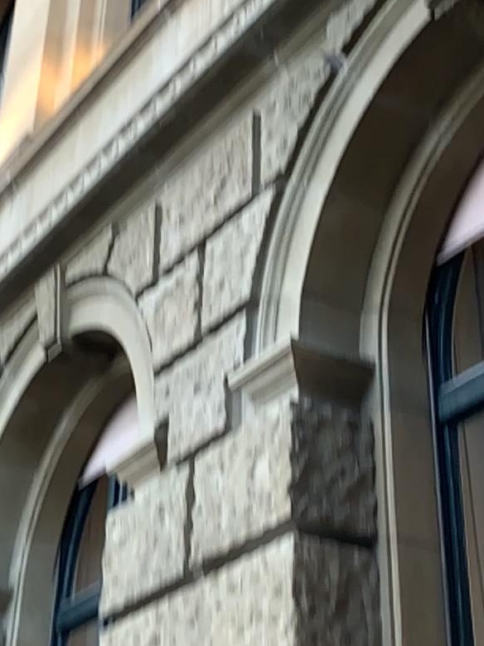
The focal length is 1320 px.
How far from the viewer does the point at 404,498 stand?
4.85m

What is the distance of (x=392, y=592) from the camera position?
4.70m

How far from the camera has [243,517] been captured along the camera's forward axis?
199 inches

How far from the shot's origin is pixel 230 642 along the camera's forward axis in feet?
15.9
